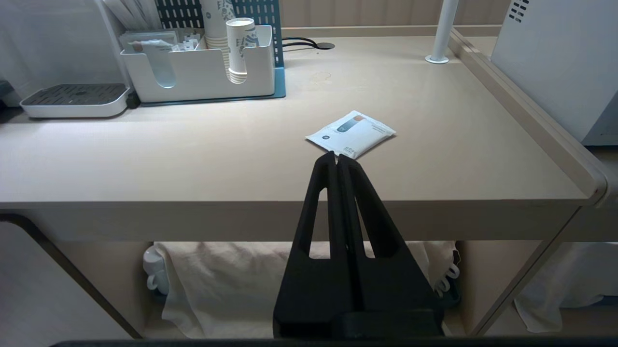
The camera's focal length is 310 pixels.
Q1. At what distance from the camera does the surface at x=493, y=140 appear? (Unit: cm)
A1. The camera is 52.2 centimetres from the surface at x=493, y=140.

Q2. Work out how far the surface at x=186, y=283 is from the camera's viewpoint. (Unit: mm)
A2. Roughly 764 millimetres from the viewpoint.

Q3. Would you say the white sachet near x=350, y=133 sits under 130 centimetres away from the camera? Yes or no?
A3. Yes

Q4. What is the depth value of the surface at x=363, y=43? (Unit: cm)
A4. Approximately 88.1 centimetres.

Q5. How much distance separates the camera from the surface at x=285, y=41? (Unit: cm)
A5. Somewhere near 89.5 centimetres.

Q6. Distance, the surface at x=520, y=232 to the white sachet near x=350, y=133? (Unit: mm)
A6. ~301 millimetres

